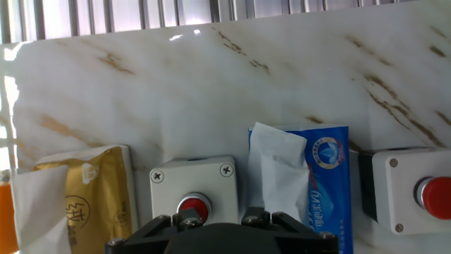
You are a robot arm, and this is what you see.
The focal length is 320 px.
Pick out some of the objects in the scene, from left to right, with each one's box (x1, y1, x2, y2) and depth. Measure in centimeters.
- orange object: [0, 182, 18, 254]; 30.8 cm
- gold tissue pack: [32, 145, 138, 254]; 30.7 cm
- blue tissue pack: [276, 125, 353, 254]; 30.5 cm

